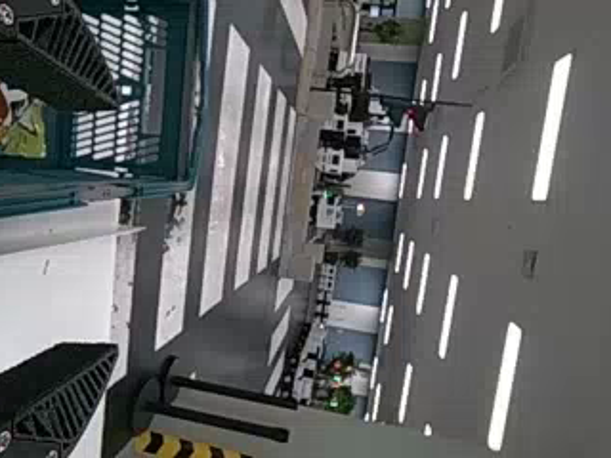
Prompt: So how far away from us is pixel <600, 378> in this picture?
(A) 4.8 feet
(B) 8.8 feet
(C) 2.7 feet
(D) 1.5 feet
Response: (B)

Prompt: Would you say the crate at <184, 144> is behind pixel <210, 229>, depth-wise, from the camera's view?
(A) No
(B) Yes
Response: (A)

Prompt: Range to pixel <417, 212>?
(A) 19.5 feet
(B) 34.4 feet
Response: (B)

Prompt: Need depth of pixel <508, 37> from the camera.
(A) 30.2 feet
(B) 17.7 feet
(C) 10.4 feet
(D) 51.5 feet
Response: (B)

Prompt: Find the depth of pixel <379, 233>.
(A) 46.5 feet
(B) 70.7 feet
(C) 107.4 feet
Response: (A)

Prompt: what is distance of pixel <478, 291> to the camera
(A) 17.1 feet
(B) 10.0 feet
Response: (A)

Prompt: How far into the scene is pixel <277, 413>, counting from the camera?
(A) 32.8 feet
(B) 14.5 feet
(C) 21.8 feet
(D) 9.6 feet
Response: (D)

